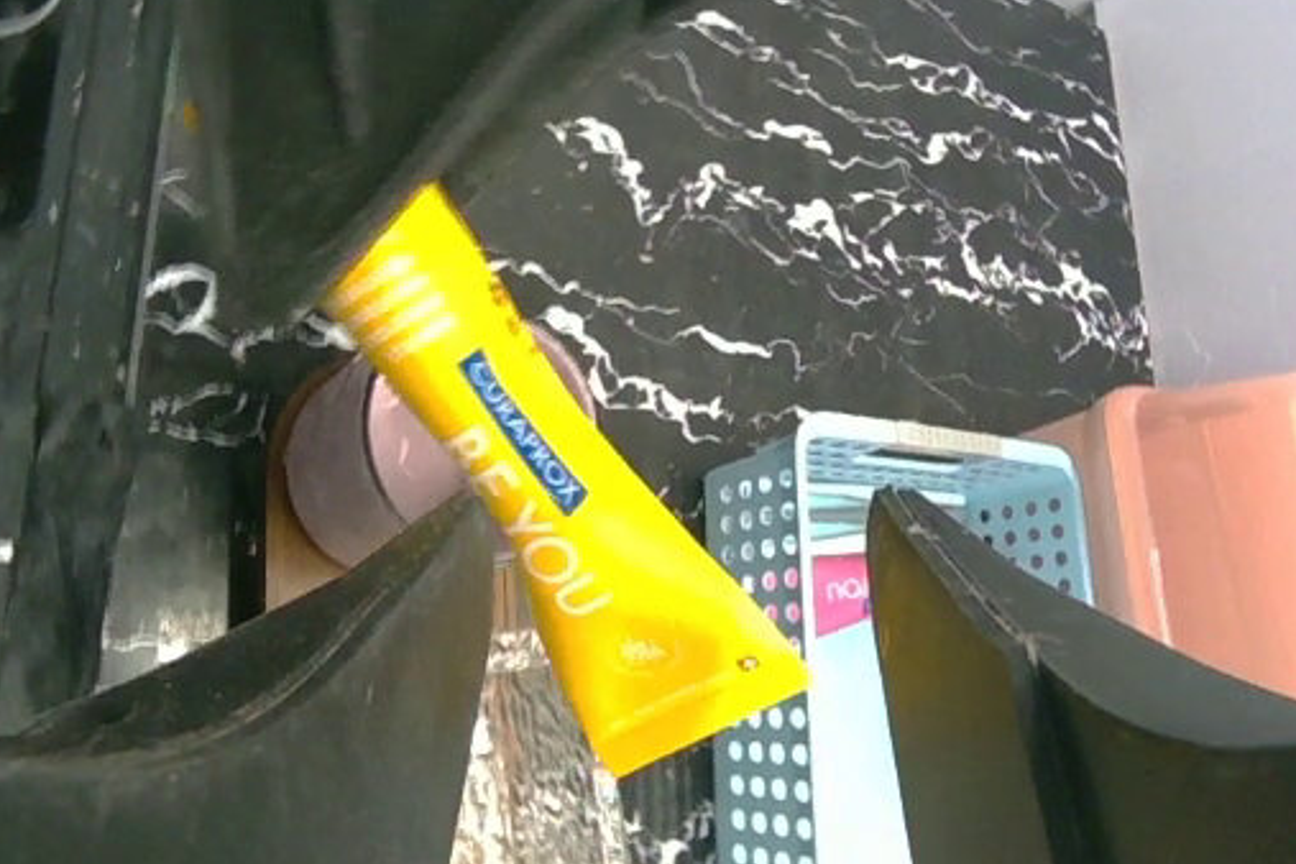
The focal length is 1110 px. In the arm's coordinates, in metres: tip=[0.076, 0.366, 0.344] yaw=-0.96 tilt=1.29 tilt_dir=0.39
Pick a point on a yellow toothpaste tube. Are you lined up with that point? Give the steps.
Yellow toothpaste tube: at (676, 660)
Going straight down, the gripper lands at: (149, 667)
Error right in the picture: about 0.036 m
Error up in the picture: about -0.015 m
Picture right, in the arm's axes = (cos(yaw), sin(yaw)) = (cos(-0.96), sin(-0.96)) = (0.574, -0.819)
Picture up, in the arm's axes = (-sin(yaw), cos(yaw)) = (0.819, 0.574)
Move = error right * picture right + error up * picture up = 0.036 * (0.574, -0.819) + (-0.015) * (0.819, 0.574) = (0.008, -0.038) m
New position = tip + move = (0.076, 0.366) + (0.008, -0.038) = (0.084, 0.328) m
Length of the move = sqrt(0.008^2 + (-0.038)^2) = 0.039 m
Lined up (within 0.02 m)? 0.039 >= 0.02, so no
